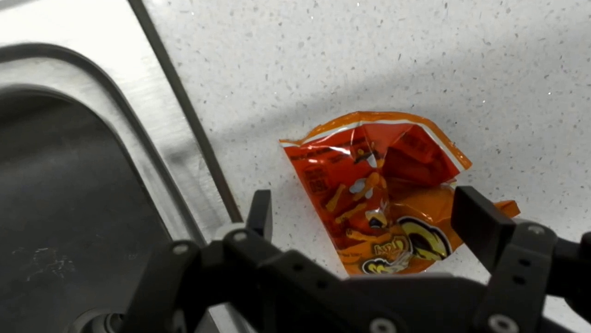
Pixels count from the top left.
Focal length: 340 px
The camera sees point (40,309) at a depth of 37.8cm.
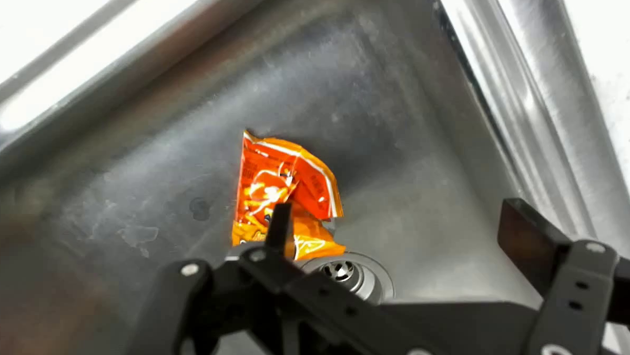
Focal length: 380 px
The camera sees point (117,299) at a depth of 38.8cm.
